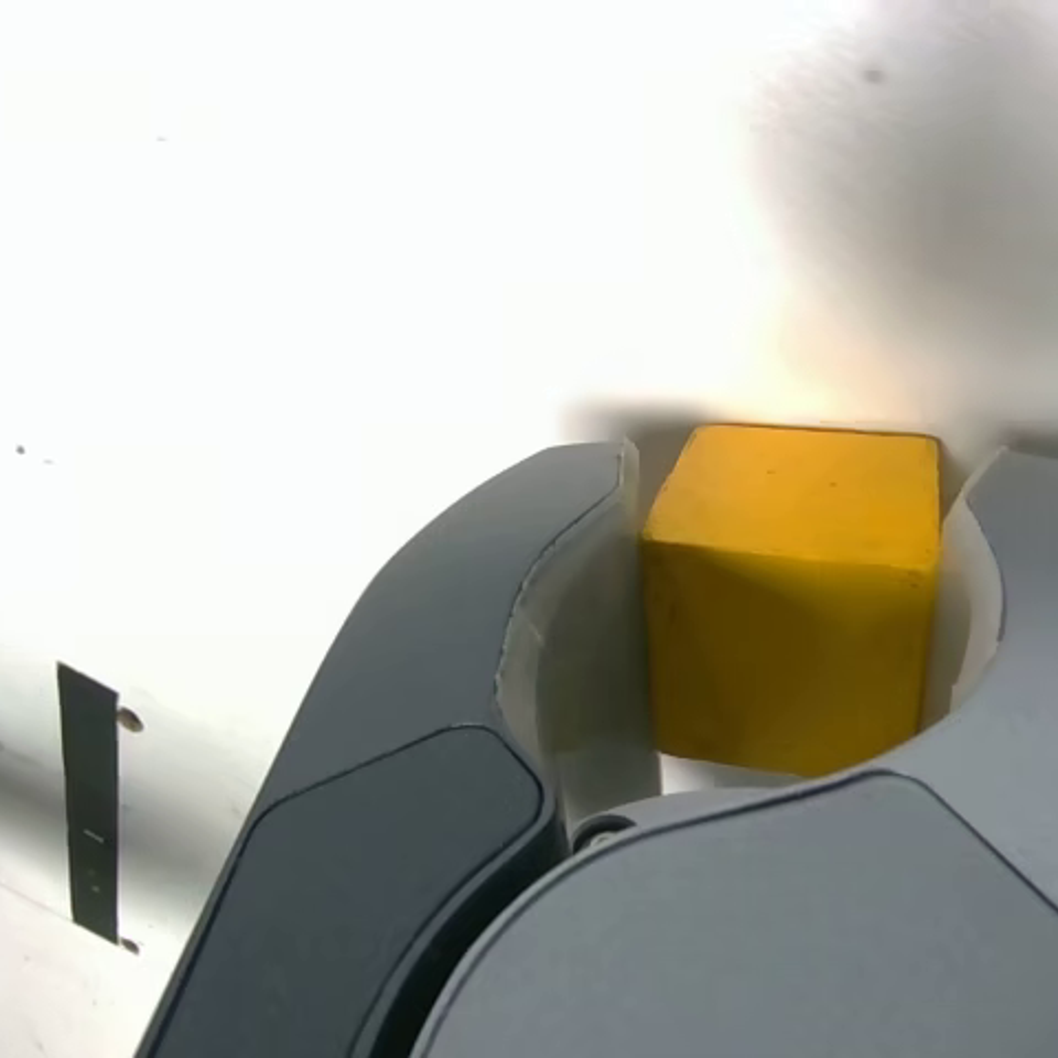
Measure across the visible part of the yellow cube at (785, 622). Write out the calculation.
Physical span: about 5.5 cm
Edge pixels: (776, 773), (798, 428)
Span in the image = sqrt((798 - 776)^2 + (773 - 428)^2) = 346 px
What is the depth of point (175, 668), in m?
0.231
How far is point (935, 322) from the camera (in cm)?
13.3
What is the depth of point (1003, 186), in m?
0.121
